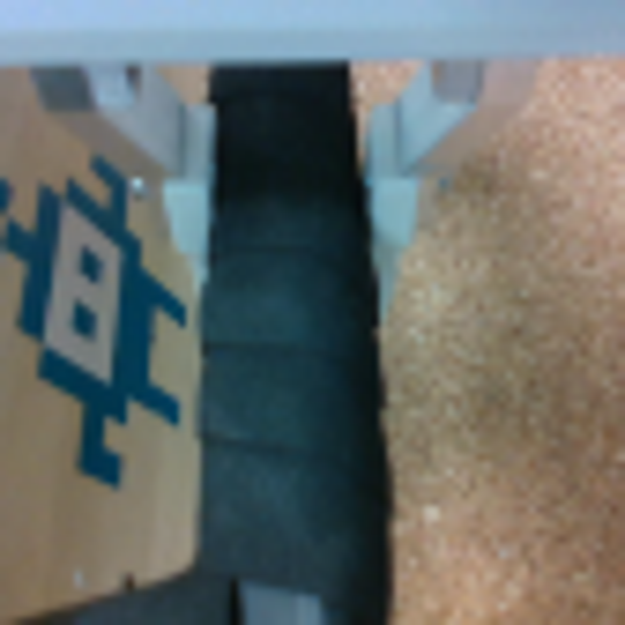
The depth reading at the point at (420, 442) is 10.8 inches.
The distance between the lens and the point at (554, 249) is 11.3 inches.
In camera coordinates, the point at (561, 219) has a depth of 11.4 inches.
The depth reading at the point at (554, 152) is 12.0 inches.
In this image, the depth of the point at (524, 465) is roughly 10.2 inches.
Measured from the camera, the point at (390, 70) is 13.4 inches away.
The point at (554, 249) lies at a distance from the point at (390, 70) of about 4.4 inches.
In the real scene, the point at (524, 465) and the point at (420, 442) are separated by 1.4 inches, point to point.
